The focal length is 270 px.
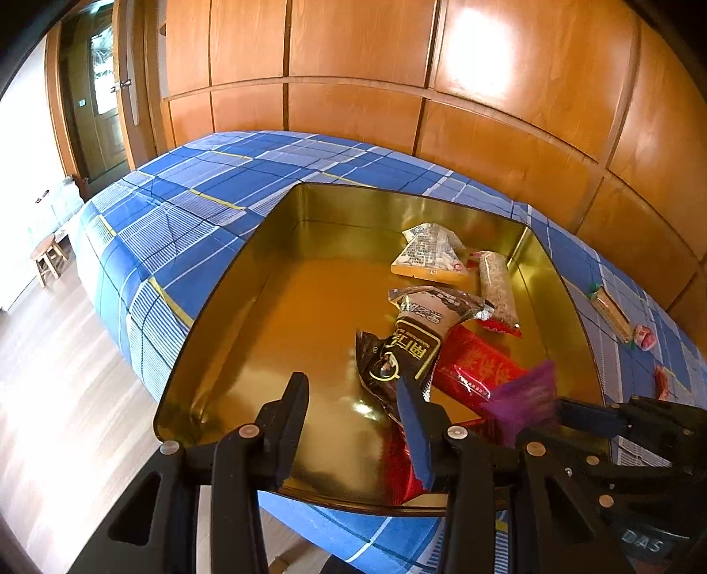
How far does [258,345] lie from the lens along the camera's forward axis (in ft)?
0.644

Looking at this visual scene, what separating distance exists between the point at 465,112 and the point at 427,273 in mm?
418

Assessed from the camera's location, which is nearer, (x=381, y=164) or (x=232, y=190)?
(x=232, y=190)

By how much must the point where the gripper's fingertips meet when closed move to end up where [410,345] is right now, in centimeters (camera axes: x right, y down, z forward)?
(3.7, -1.2, 3.4)

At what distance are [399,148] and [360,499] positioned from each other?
0.621m

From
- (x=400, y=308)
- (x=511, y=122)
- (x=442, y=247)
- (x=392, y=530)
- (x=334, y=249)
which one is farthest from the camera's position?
(x=511, y=122)

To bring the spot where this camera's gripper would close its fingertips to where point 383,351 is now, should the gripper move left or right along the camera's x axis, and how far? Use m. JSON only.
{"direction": "right", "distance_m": 0.020}

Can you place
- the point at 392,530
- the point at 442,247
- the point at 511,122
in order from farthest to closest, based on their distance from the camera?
the point at 511,122 → the point at 442,247 → the point at 392,530

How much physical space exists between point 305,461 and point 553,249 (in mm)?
424

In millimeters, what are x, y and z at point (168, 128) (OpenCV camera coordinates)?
(-863, -849, 847)

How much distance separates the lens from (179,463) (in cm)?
5.8

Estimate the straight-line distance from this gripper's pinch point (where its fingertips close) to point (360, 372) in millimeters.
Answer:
36

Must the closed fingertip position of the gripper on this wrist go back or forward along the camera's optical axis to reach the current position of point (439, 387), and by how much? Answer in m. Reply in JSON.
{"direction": "forward", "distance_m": 0.052}

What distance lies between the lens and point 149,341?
0.204 m

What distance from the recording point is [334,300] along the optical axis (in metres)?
0.233

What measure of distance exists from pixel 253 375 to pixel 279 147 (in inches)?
20.46

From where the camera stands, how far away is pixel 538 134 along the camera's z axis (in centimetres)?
34.2

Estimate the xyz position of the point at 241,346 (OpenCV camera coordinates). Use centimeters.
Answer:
(-8.4, 2.9, 19.3)

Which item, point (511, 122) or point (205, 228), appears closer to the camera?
point (205, 228)

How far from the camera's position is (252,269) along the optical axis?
8.31 inches

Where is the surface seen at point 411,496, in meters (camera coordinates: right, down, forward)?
(0.032, 0.101, 0.117)

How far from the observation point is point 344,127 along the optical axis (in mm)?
549

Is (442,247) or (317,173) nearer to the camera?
(442,247)

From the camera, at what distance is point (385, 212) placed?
11.24 inches

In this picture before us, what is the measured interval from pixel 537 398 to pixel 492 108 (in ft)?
1.704

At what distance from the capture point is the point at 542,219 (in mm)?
390

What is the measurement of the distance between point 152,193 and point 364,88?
0.493 metres
